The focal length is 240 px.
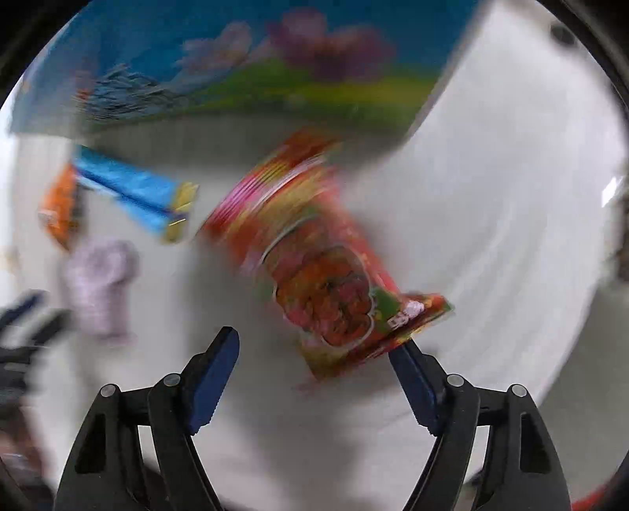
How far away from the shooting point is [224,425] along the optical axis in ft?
0.420

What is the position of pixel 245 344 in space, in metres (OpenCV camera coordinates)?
(-0.035, 0.040, 0.118)

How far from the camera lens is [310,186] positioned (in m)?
0.086

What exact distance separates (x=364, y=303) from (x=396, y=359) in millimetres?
32

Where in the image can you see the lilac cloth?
(102, 283)

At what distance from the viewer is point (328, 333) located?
0.283ft

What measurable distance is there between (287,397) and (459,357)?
0.303ft

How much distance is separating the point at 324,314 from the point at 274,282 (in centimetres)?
2.2

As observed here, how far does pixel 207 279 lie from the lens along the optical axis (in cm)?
12.0

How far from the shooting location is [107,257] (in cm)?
12.4

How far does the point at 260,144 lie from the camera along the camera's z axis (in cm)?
11.6

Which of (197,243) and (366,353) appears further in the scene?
(197,243)

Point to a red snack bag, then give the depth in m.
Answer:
[326, 271], 0.083 m

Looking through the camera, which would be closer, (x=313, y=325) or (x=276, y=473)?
(x=313, y=325)

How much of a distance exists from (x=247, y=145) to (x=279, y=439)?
0.175 metres

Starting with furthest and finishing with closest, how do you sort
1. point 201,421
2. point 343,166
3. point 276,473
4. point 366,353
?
point 276,473 > point 343,166 > point 366,353 > point 201,421

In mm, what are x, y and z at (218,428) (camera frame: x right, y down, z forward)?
(-64, 111, 130)

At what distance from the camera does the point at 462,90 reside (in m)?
0.089

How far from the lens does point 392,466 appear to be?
11.1 centimetres
